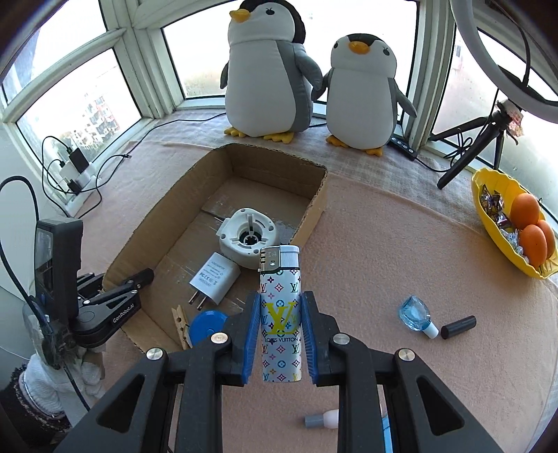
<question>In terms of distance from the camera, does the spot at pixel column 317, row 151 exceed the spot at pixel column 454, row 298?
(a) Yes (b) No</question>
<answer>(a) Yes</answer>
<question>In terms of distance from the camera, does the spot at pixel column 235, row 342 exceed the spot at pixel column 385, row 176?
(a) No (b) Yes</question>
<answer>(a) No</answer>
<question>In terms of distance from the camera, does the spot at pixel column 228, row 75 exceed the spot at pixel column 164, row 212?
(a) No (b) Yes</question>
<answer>(b) Yes</answer>
